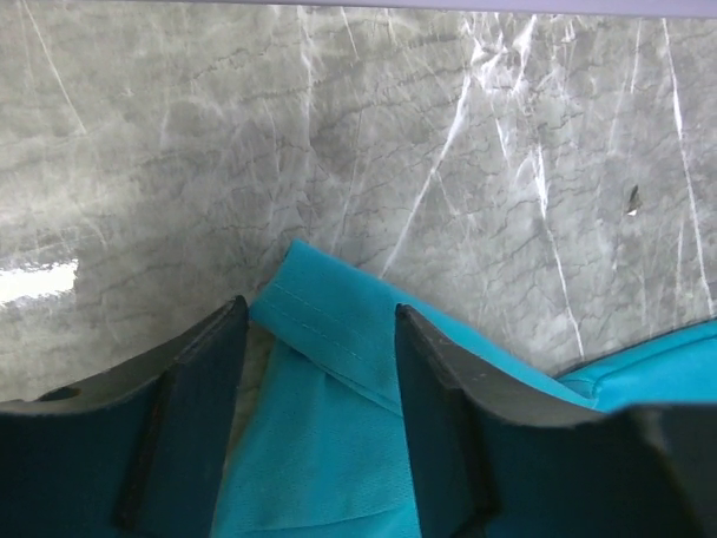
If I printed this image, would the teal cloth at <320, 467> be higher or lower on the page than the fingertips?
Lower

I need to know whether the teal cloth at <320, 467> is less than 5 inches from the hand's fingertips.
Yes

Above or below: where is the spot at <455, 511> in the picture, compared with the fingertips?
Below

